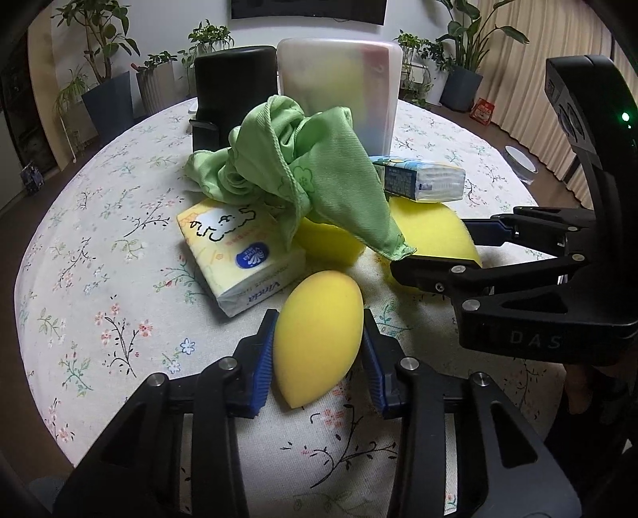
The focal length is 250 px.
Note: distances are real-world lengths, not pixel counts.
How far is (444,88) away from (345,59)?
8.815 ft

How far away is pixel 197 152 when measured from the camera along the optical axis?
15.2cm

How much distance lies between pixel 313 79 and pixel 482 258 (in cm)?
19.3

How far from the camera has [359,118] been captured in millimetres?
184

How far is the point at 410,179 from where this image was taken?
0.14 meters

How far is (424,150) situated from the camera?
10.56 inches

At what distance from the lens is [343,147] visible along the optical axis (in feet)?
0.29

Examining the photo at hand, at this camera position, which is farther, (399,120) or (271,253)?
(399,120)

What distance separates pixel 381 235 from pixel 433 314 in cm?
6.9

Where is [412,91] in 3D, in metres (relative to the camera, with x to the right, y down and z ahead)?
(0.942, -1.615, 1.920)

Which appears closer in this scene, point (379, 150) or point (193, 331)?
point (193, 331)

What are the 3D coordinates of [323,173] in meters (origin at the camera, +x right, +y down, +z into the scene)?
(0.002, -0.031, 0.092)

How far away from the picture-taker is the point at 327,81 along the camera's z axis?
15.8 cm

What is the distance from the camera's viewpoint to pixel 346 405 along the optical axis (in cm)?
10.1

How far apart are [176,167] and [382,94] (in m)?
0.21

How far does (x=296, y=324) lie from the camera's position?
9.4cm

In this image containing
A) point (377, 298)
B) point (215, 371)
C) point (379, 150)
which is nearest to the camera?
point (215, 371)

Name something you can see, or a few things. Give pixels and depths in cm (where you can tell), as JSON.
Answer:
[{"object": "flowered tablecloth", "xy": [100, 279]}, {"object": "yellow tissue packet", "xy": [235, 251], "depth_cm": 12.2}, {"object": "yellow egg-shaped sponge", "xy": [319, 339], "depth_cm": 8.9}]
